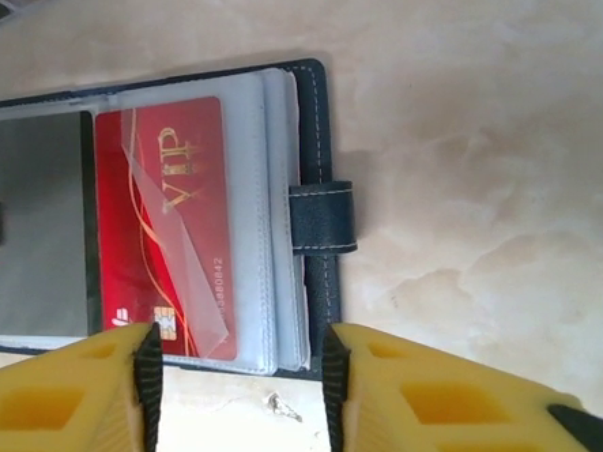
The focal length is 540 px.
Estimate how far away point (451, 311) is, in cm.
16.1
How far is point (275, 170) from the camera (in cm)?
17.0
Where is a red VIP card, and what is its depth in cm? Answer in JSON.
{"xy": [159, 154], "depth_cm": 18.5}
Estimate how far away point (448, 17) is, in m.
0.166
